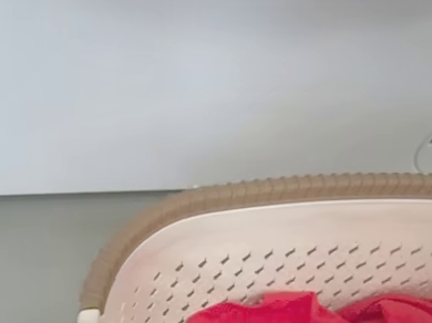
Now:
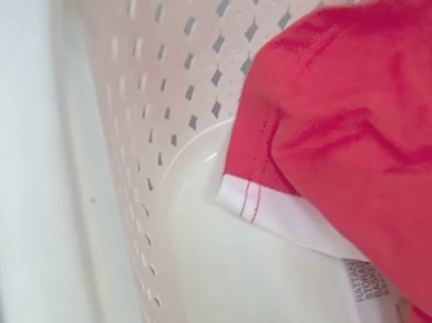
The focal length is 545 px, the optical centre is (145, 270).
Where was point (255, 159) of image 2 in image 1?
moved
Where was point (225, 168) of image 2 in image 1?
moved
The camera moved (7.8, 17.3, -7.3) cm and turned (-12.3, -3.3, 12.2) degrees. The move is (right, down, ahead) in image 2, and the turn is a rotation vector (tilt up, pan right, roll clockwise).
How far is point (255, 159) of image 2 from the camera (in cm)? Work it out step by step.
Same point in image 1: it moved, so can't triangulate
Estimated depth ≈ 20.4 cm
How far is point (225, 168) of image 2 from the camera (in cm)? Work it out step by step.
Same point in image 1: it moved, so can't triangulate
Estimated depth ≈ 21.0 cm
